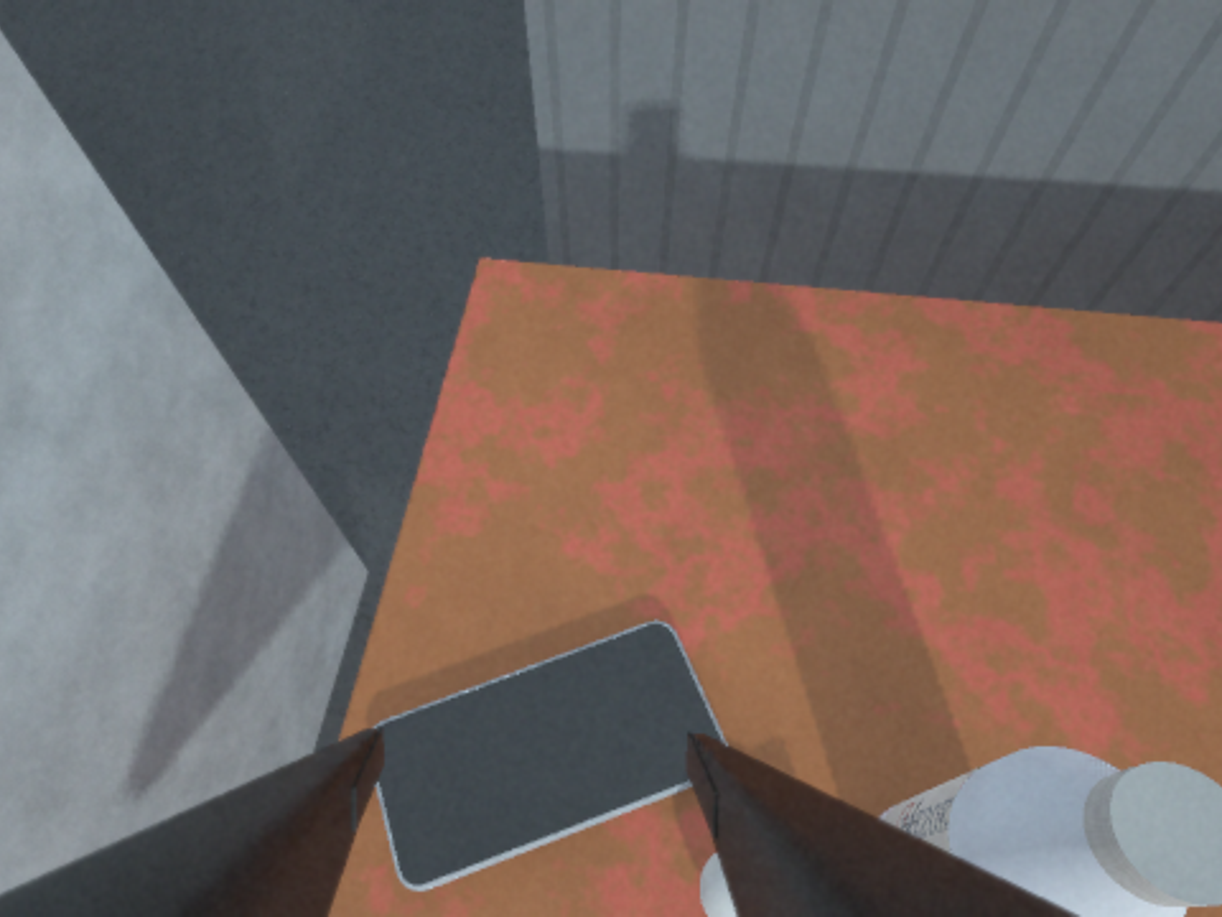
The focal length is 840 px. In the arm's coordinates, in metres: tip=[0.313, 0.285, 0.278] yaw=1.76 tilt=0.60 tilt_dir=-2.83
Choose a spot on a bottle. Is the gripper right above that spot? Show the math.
Bottle: pixel (1093, 831)
Going straight down, the gripper lands at: (580, 854)
Error right in the image ≈ 0.128 m
Error up in the image ≈ -0.005 m (measured in the arm's xy plane; from this camera angle, the point appears above the landing spot)
Image right, in the arm's axes = (cos(yaw), sin(yaw)) = (cos(1.76), sin(1.76)) = (-0.188, 0.982)
Image up, in the arm's axes = (-sin(yaw), cos(yaw)) = (-0.982, -0.188)
Move = error right × image right + error up × image up = 0.128 × (-0.188, 0.982) + (-0.005) × (-0.982, -0.188) = (-0.019, 0.127) m
Target = tip + move = (0.313, 0.285) + (-0.019, 0.127) = (0.294, 0.412) m
Distance to move = √((-0.019)² + 0.127²) = 0.128 m
Lined up (within 0.02 m)? 0.128 ≥ 0.02, so no
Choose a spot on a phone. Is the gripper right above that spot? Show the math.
Phone: pixel (538, 755)
Going straight down, the gripper lands at: (580, 854)
Error right in the image ≈ -0.016 m
Error up in the image ≈ 0.039 m
Image right, in the arm's axes = (cos(yaw), sin(yaw)) = (cos(1.76), sin(1.76)) = (-0.188, 0.982)
Image up, in the arm's axes = (-sin(yaw), cos(yaw)) = (-0.982, -0.188)
Move = error right × image right + error up × image up = -0.016 × (-0.188, 0.982) + 0.039 × (-0.982, -0.188) = (-0.035, -0.023) m
Target = tip + move = (0.313, 0.285) + (-0.035, -0.023) = (0.278, 0.262) m
Distance to move = √((-0.035)² + (-0.023)²) = 0.042 m
Lined up (within 0.02 m)? 0.042 ≥ 0.02, so no
